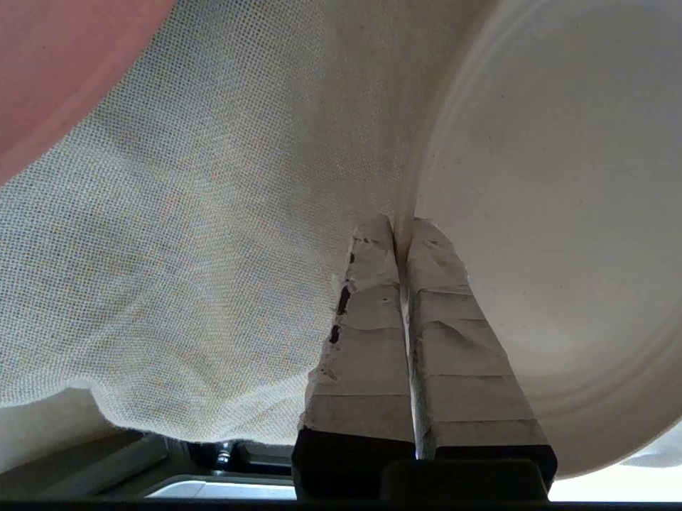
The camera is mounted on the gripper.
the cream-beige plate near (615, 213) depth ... 181 millimeters
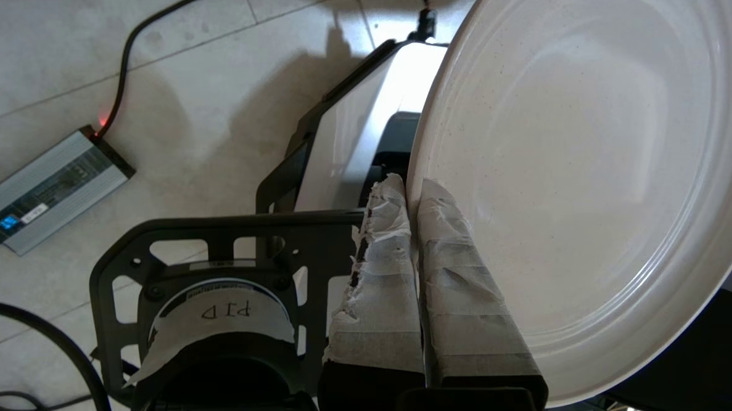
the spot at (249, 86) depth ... 704 millimeters
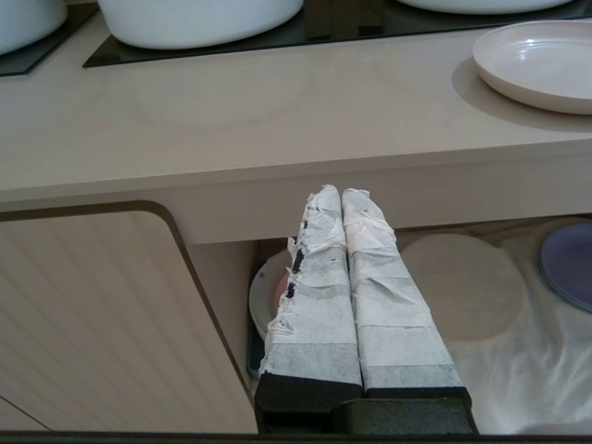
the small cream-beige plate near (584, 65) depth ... 442 millimeters
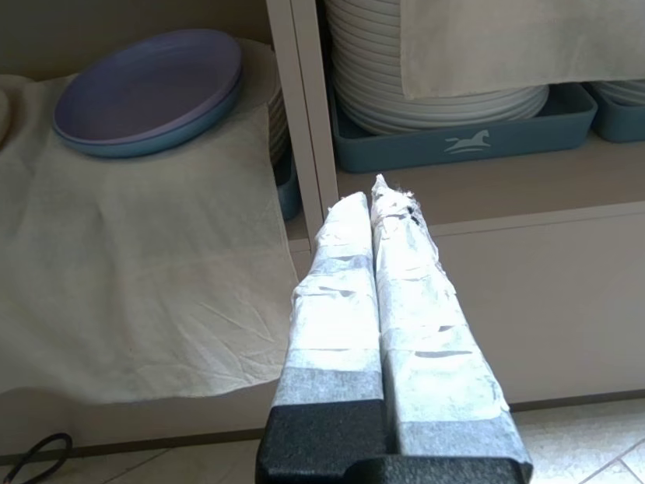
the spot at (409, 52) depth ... 417 millimeters
